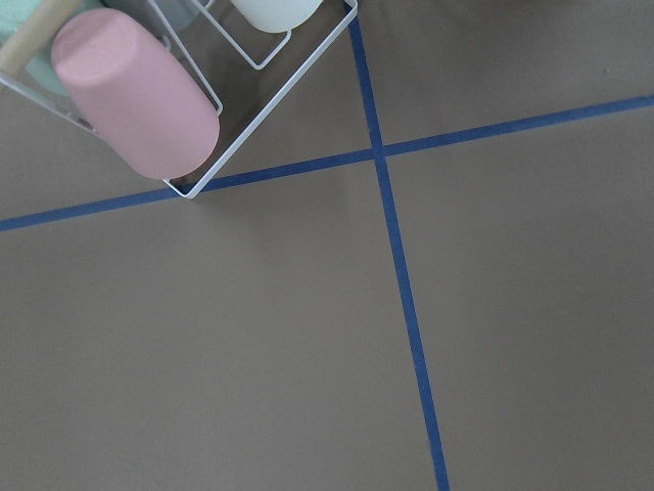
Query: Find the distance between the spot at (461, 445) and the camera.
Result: 405 millimeters
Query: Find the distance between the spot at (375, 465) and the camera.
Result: 408 millimeters
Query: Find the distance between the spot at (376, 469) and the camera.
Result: 408 millimeters
